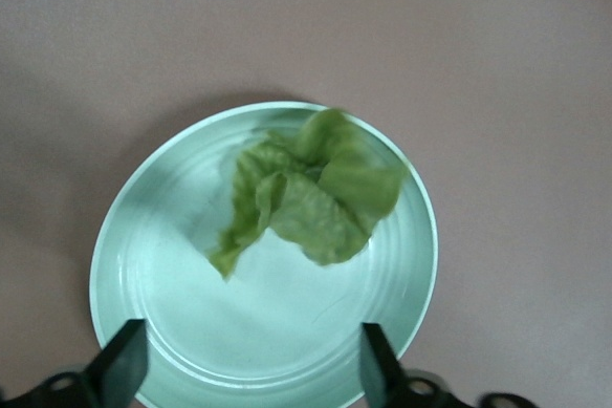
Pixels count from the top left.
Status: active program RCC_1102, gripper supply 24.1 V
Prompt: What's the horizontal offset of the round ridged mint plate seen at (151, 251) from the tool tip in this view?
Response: 0.059 m left, more or less.

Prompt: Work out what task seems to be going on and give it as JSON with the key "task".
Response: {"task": "picking up or placing a lettuce leaf on a plate"}

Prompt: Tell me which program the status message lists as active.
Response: RCC_1102

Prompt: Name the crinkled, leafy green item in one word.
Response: Lettuce

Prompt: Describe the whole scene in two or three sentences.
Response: A piece of green lettuce lies toward the upper part of a round mint-coloured plate, which sits on a plain greyish-brown surface. Two dark gripper fingers reach in from the bottom of the view, on either side of the plate. The image is slightly blurry, and a soft shadow falls to the left of the plate.

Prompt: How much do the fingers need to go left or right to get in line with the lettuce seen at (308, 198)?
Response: From here, 0.026 m right.

